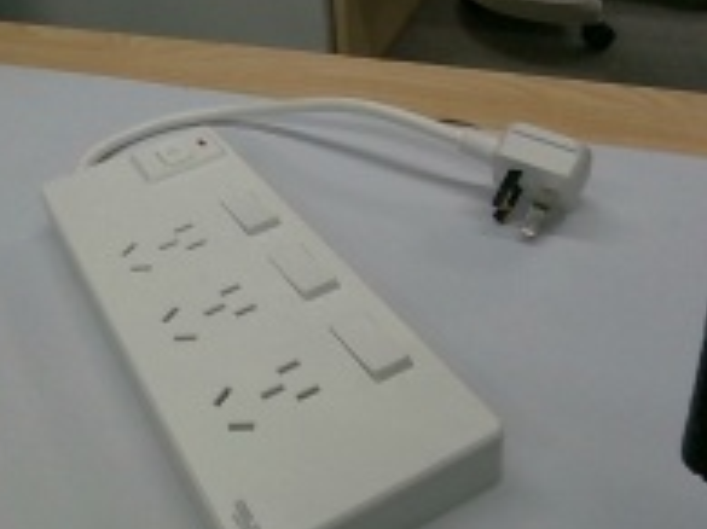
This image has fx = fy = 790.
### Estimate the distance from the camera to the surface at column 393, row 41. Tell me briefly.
Roughly 74 in from the viewpoint.

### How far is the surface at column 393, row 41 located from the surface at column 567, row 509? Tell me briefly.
Somewhere around 69 in.

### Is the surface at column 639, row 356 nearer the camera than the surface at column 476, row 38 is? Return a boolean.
True

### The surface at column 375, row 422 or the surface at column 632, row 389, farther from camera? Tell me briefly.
The surface at column 632, row 389, by depth.

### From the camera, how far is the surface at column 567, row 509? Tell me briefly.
9 in.

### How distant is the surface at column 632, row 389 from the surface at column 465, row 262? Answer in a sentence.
I get 3 in.

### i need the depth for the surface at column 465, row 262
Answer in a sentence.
Its depth is about 13 in.

